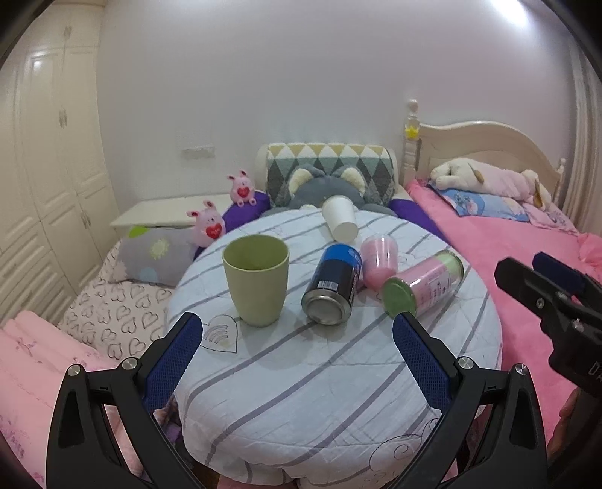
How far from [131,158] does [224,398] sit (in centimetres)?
184.5

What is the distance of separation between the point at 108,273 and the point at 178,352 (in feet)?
4.615

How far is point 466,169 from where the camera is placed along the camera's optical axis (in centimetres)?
95.9

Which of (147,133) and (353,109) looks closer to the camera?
(353,109)

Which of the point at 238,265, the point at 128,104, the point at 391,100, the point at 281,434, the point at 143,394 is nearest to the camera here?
the point at 143,394

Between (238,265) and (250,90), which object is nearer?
(238,265)

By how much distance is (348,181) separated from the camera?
102.7 centimetres

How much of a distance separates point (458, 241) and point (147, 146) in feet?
6.232

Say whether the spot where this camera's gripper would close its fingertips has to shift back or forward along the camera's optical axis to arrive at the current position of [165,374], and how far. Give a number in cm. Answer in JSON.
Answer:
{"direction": "back", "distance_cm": 6.2}

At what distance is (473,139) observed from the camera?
1.016m

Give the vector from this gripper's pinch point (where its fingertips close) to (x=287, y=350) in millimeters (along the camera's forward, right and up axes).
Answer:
(127, -11, -88)

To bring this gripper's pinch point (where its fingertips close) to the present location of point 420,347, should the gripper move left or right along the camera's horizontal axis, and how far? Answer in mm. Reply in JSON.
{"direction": "right", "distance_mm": 51}

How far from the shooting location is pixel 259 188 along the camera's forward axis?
1.189 metres

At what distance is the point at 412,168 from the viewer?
3.875 feet

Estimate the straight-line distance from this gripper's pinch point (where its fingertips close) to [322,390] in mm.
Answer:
145

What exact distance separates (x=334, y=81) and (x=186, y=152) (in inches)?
39.97

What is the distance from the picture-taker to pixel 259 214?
1.005 metres

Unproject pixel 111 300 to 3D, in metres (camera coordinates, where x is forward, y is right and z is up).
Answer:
(0.866, -0.927, -0.266)

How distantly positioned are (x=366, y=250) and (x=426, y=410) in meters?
0.249

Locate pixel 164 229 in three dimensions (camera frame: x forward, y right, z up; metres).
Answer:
(1.108, -0.711, 0.097)

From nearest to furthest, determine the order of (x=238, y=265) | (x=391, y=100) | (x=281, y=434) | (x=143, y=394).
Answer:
(x=143, y=394) → (x=281, y=434) → (x=238, y=265) → (x=391, y=100)

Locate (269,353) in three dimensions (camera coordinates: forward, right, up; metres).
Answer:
(0.254, -0.032, -0.127)

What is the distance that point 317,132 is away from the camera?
118.2cm

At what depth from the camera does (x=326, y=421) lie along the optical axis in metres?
0.180

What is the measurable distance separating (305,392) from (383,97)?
134.3cm

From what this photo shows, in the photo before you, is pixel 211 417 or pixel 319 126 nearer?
pixel 211 417

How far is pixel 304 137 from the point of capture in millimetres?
1208
